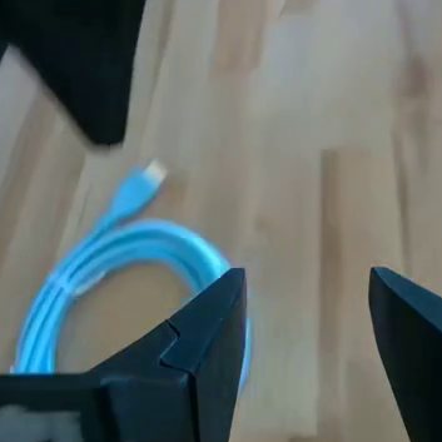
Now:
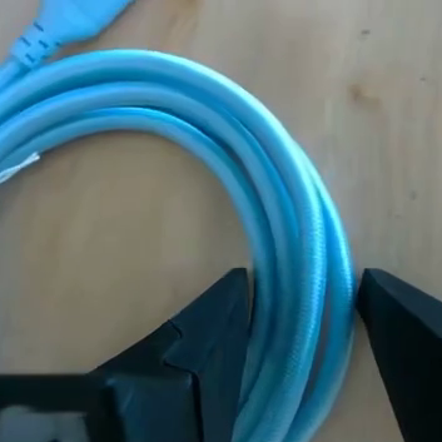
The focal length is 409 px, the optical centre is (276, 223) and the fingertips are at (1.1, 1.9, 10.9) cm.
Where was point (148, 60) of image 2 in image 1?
[159, 224]
